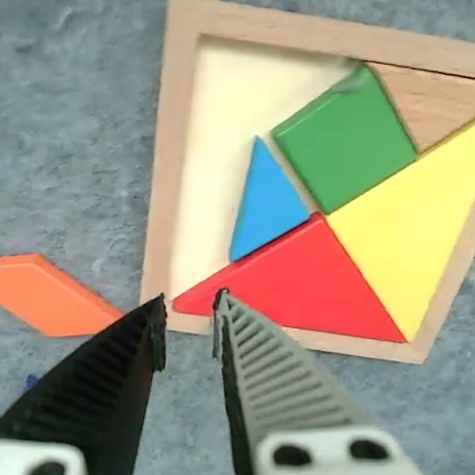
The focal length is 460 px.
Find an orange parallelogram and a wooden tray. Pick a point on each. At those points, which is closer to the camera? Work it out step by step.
Orange parallelogram: pixel (34, 292), depth: about 18.1 cm
Wooden tray: pixel (183, 122), depth: about 15.7 cm
Depths: 15.7 < 18.1
Closer to the camera: wooden tray
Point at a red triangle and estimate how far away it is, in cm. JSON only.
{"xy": [307, 289], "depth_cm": 17.7}
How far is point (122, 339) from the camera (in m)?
0.110
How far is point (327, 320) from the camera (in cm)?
18.3
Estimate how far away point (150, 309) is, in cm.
12.2
